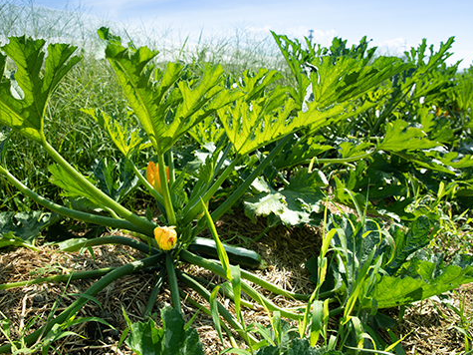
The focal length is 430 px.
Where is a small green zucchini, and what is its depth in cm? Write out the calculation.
Pixel: (231, 253)
Edge pixels: (190, 243), (267, 264)
Span in pixels = sqrt((267 - 190)^2 + (264 - 243)^2) = 80 px
Actual span ≈ 18.5 cm
Depth = focal length * actual span / span in pixels = 430 * 18.5 / 80 = 99.4 cm
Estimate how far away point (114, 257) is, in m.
1.036
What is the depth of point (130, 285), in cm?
94.3
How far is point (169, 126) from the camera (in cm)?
81.4
